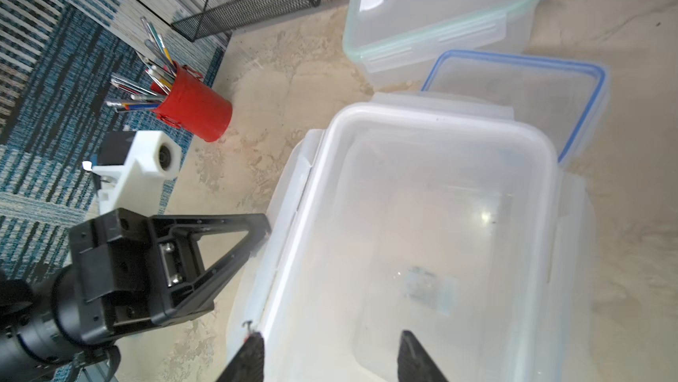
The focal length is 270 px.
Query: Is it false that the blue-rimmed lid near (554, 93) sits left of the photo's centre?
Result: yes
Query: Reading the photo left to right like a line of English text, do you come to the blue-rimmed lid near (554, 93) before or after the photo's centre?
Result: after
